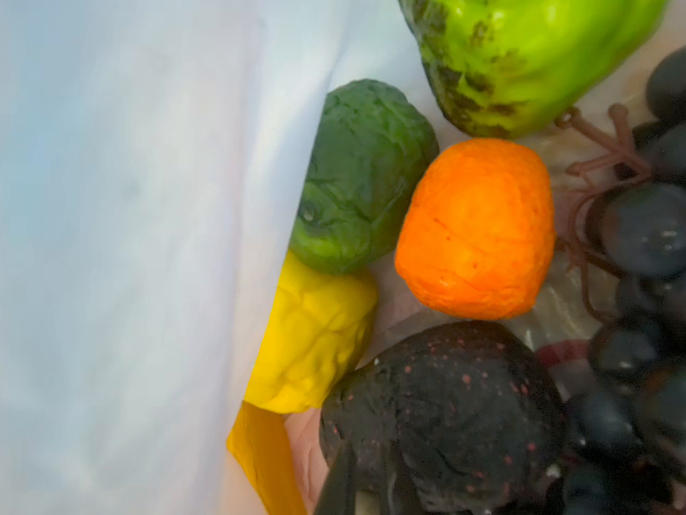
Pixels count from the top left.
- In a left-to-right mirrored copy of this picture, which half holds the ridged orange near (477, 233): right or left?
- Left
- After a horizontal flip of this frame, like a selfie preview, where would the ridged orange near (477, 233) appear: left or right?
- Left
